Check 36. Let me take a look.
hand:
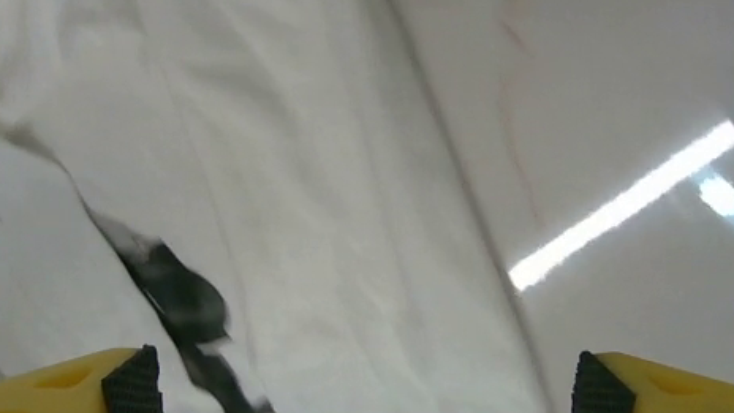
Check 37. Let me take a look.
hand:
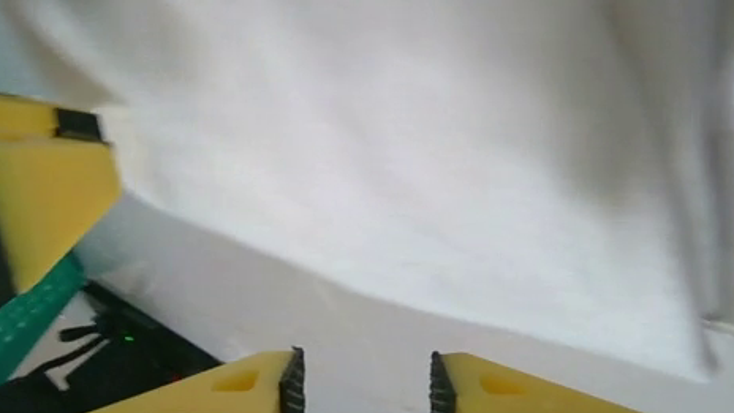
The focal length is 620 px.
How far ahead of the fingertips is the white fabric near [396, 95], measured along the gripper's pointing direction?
81 millimeters

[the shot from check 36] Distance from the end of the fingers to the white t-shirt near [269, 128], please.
114 millimeters

